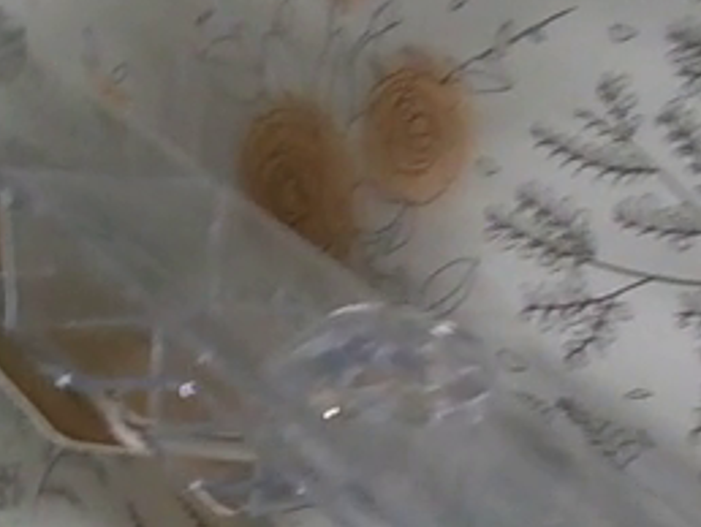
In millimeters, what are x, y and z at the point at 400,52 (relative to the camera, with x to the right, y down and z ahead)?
(10, -40, 211)

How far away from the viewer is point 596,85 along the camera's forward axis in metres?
0.178

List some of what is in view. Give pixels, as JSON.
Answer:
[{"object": "clear card holder", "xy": [490, 493]}]

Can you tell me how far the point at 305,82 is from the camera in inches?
9.22

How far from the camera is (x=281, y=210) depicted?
24.9 cm

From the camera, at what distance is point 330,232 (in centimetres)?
23.7

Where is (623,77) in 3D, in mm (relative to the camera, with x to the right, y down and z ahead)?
(44, -30, 173)

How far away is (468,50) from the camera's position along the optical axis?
0.198 meters

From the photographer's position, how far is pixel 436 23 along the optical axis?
20.3 centimetres

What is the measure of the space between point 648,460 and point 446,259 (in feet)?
0.187

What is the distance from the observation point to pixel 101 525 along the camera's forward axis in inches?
13.90

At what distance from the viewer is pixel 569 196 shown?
0.185 m
